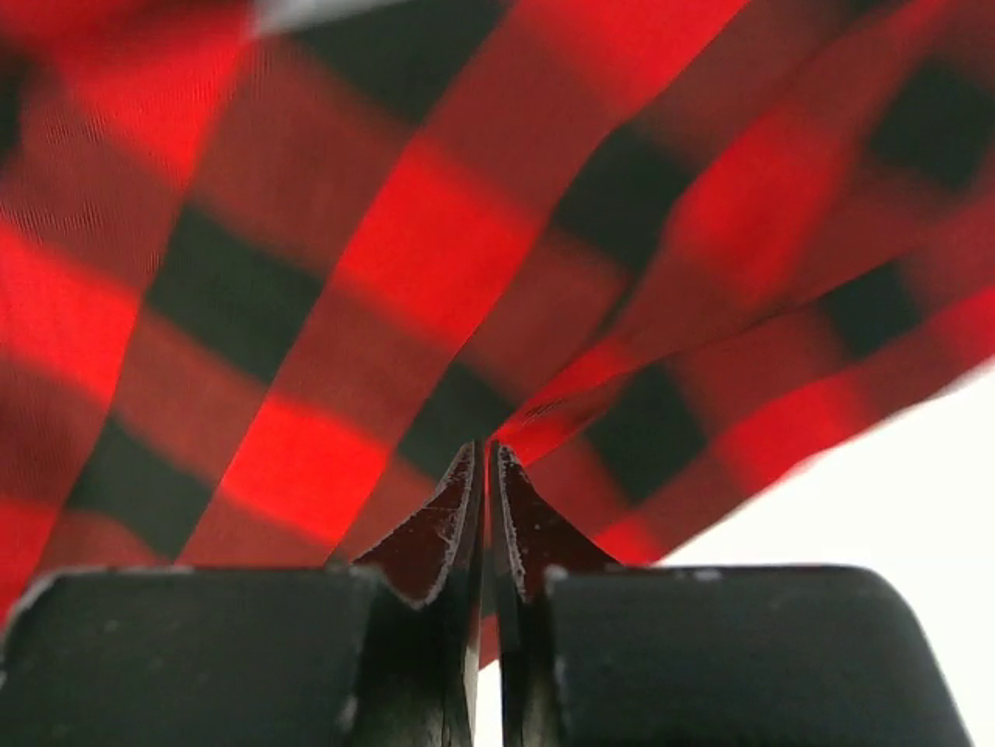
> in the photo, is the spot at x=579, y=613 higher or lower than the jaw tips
lower
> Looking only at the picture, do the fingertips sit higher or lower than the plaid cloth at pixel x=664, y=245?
lower
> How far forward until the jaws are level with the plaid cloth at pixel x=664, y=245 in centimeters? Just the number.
3.4
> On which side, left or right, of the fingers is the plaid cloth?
right
